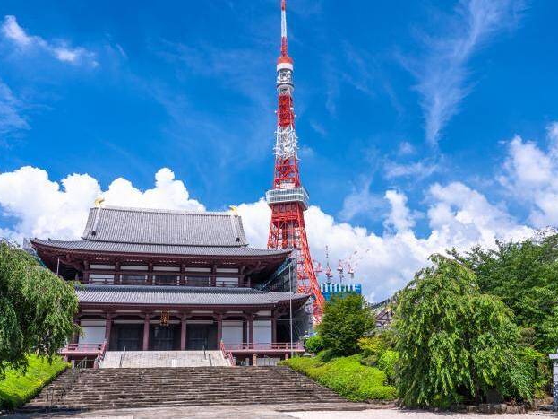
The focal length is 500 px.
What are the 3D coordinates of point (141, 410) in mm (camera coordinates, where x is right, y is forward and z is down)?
(-5785, 21148, 8418)

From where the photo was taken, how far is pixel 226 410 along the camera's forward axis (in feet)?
68.0

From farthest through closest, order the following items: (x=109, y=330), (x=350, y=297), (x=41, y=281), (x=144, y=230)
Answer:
(x=144, y=230)
(x=109, y=330)
(x=350, y=297)
(x=41, y=281)

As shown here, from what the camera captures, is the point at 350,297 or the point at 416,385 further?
the point at 350,297

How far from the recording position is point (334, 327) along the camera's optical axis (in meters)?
29.5

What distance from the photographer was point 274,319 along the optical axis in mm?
39759

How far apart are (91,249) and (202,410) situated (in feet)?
68.6

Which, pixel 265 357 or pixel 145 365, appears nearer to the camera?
pixel 145 365

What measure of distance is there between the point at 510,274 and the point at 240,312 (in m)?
21.0

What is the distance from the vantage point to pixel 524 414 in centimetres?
1876

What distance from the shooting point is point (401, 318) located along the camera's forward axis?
1978 cm

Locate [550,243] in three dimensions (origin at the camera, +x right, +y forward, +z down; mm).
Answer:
(17875, 32810, 2242)

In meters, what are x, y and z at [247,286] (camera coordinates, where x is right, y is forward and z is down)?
(-2.68, 43.07, 6.60)

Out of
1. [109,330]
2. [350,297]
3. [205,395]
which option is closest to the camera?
[205,395]

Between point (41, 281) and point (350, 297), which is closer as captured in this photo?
point (41, 281)

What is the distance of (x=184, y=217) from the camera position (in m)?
48.5

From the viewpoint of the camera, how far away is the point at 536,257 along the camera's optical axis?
24447 millimetres

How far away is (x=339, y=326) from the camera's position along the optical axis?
29390 millimetres

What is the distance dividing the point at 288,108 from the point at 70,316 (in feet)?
206

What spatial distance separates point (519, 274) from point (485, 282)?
1.66 meters

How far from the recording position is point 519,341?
69.3 ft

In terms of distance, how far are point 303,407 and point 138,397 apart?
314 inches

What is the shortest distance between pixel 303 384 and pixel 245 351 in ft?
31.5
